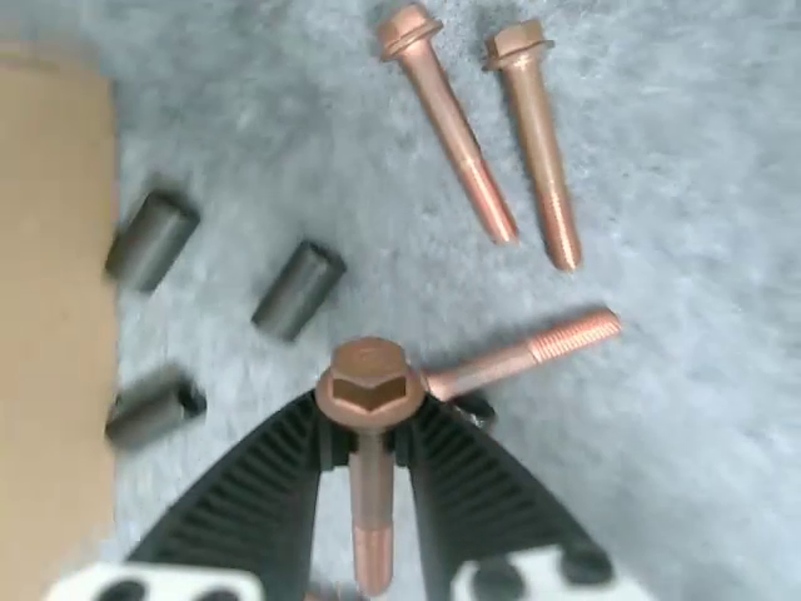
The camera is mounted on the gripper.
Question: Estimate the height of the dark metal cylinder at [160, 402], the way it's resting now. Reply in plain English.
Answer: In this pose, the height of the dark metal cylinder at [160, 402] is 0.015 m.

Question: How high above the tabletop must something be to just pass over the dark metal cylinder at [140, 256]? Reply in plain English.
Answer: The top of the dark metal cylinder at [140, 256] is 0.015 m above the tabletop.

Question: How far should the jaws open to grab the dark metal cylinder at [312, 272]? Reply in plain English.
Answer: Edge to edge, the dark metal cylinder at [312, 272] spans 0.017 m.

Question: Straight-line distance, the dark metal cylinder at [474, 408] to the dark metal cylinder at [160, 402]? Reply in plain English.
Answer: The segment joining the dark metal cylinder at [474, 408] and the dark metal cylinder at [160, 402] has a length of 0.113 m.

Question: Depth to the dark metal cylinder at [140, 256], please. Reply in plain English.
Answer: The distance between the lens and the dark metal cylinder at [140, 256] is 0.188 m.

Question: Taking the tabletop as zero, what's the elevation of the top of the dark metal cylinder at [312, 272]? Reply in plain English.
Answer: Measured up from the tabletop, the highest point of the dark metal cylinder at [312, 272] is at 0.015 m.

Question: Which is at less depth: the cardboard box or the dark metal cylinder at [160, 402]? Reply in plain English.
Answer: Between the dark metal cylinder at [160, 402] and the cardboard box, the nearer to the camera turns out to be the cardboard box.

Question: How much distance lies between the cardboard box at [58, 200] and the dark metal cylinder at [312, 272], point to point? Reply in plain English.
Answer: The segment joining the cardboard box at [58, 200] and the dark metal cylinder at [312, 272] has a length of 0.077 m.

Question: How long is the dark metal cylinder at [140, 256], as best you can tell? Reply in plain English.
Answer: The actual length of the dark metal cylinder at [140, 256] is close to 0.036 m.

